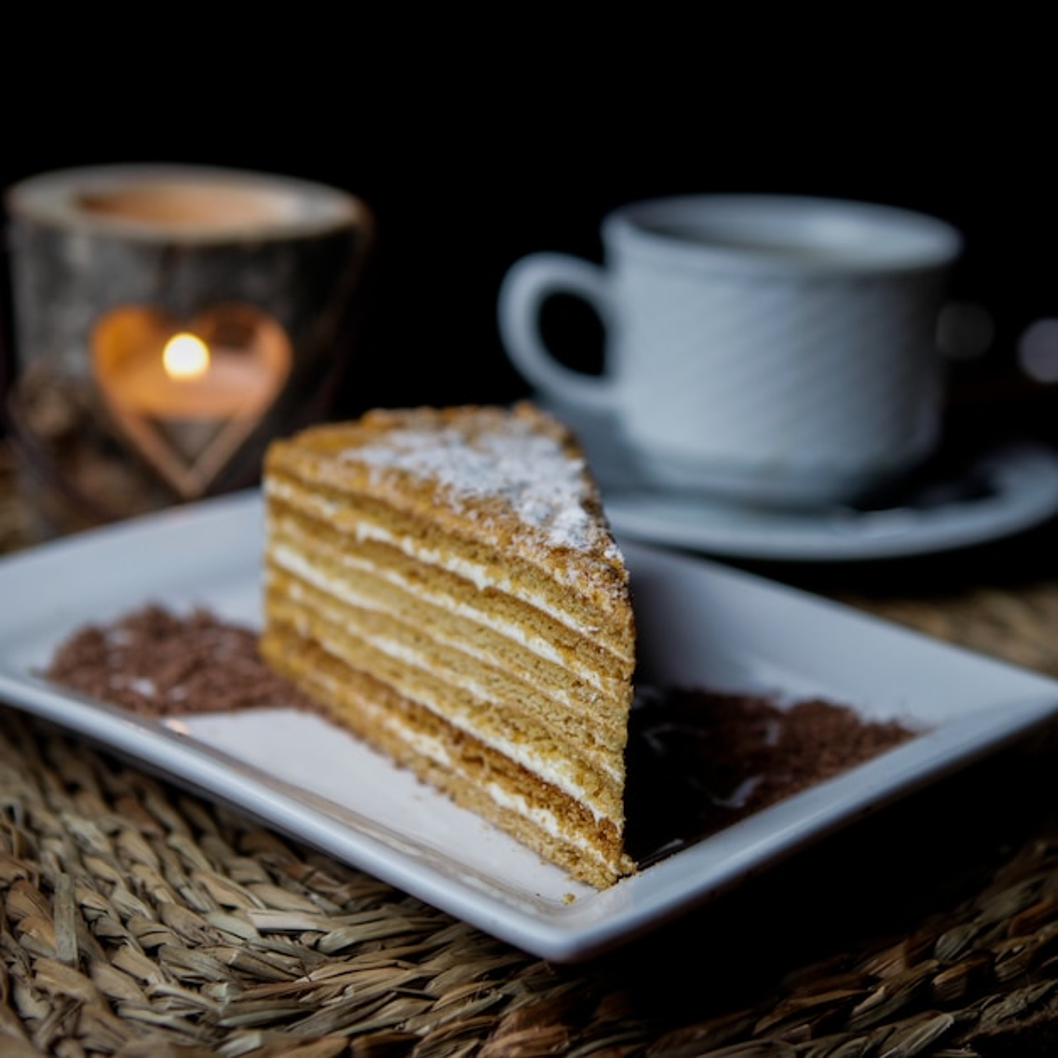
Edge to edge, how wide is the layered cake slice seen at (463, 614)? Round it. 7 centimetres.
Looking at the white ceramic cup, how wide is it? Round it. 7 centimetres.
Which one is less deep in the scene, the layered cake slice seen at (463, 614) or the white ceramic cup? The layered cake slice.
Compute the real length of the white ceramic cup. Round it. 11 centimetres.
